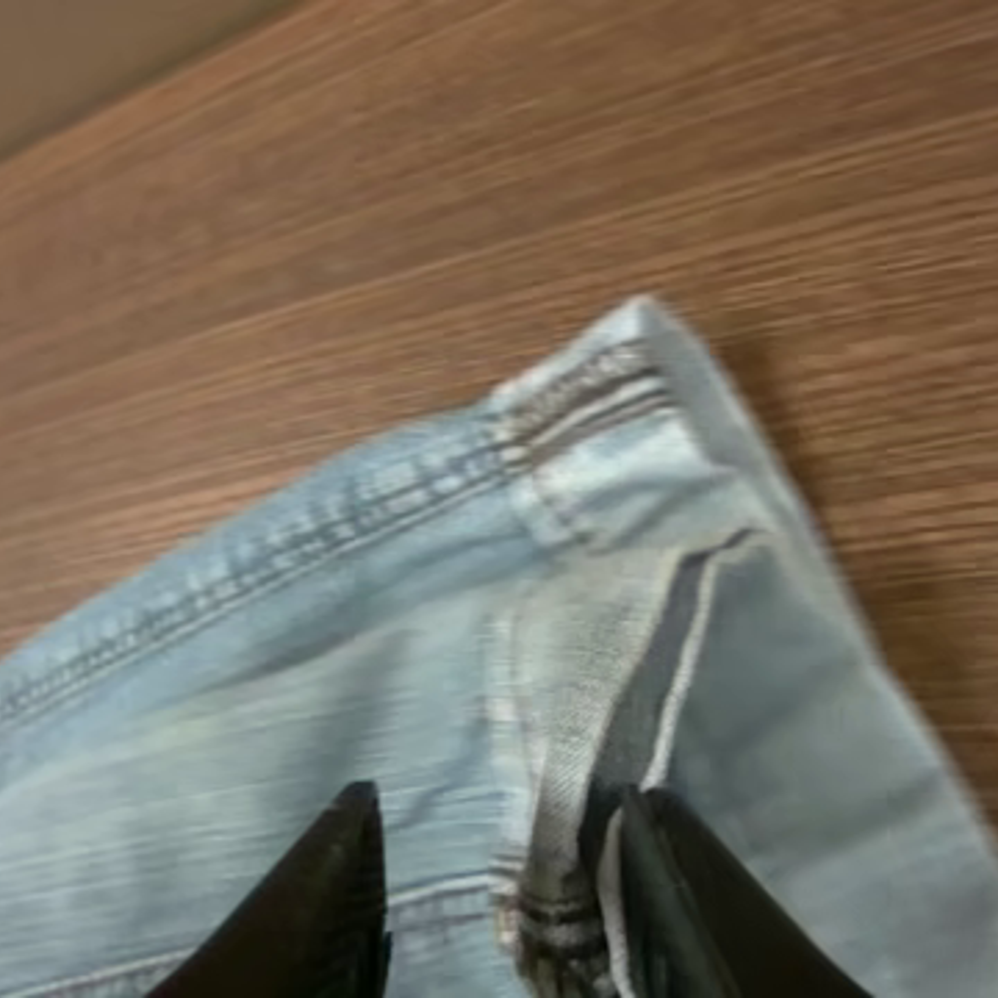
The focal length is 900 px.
forward reach from the fingertips to the denim: 6.2 centimeters
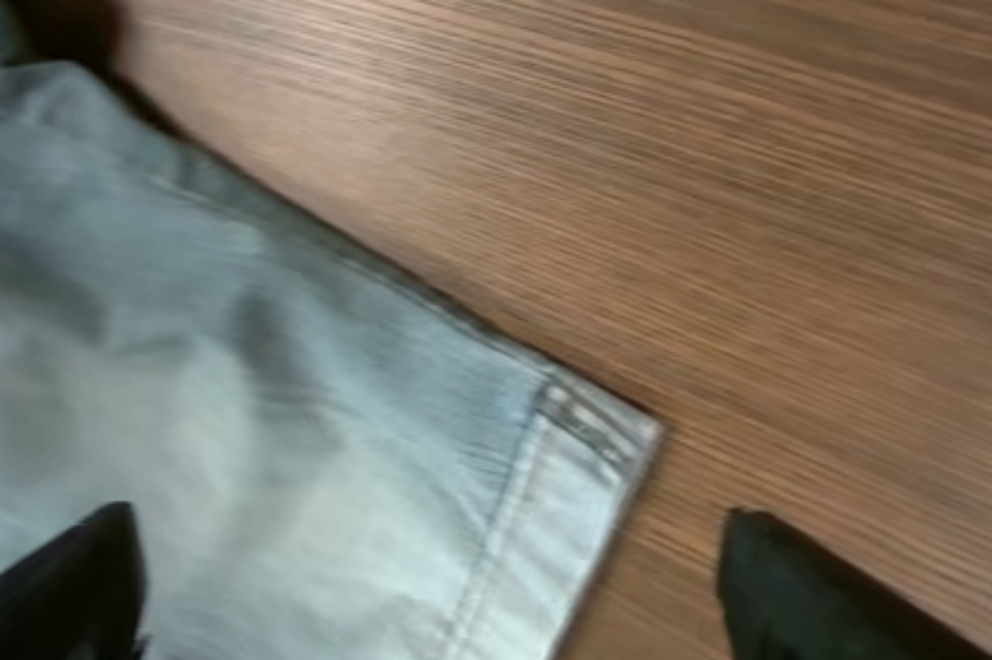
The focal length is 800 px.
forward reach from the fingertips to the denim: 22.3 centimeters
